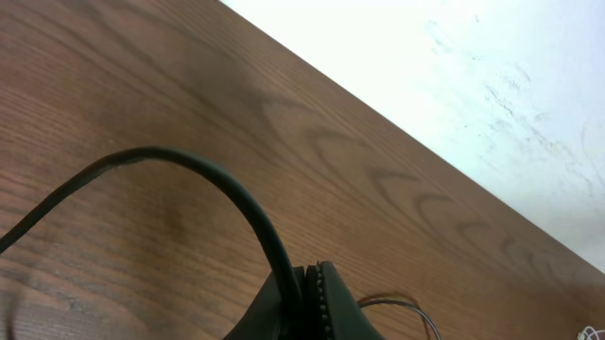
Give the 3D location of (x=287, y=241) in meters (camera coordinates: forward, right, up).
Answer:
(0.343, -0.019, -0.079)

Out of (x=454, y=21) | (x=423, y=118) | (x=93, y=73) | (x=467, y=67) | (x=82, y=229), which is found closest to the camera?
(x=82, y=229)

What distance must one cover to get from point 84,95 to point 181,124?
0.09m

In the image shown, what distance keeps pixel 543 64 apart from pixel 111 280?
0.48m

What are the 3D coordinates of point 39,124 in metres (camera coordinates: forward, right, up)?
(0.251, -0.220, 0.038)

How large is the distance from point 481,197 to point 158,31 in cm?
58.2

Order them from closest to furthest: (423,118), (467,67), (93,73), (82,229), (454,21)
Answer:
(82,229), (93,73), (454,21), (467,67), (423,118)

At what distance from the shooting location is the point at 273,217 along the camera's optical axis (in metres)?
0.34

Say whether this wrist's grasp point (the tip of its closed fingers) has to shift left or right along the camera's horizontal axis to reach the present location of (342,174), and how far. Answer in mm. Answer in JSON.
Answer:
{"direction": "right", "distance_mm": 51}

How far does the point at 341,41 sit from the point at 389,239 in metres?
0.27

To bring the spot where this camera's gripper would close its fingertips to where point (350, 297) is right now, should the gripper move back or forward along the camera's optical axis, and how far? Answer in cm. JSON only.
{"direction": "back", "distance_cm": 2.4}

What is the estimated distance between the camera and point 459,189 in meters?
0.54

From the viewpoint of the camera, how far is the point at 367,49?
14.97 inches

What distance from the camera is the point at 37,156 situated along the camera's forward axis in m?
0.25

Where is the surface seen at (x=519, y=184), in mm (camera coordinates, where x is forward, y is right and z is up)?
(547, 386, -26)

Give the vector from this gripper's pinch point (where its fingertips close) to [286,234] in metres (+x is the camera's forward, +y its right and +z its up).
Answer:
(0.250, -0.019, -0.039)

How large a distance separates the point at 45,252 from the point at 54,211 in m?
0.03

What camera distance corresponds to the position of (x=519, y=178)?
0.53m

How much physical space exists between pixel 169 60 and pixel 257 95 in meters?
0.10

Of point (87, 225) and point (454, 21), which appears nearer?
point (87, 225)

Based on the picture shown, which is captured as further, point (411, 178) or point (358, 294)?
point (411, 178)

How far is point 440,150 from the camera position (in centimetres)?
52.2

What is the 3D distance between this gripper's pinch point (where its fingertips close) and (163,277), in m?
0.22

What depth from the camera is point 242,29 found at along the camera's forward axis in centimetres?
38.0

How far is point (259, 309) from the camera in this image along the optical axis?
6.5 centimetres

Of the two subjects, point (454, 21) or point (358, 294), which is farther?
point (358, 294)

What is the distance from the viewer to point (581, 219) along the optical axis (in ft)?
1.95
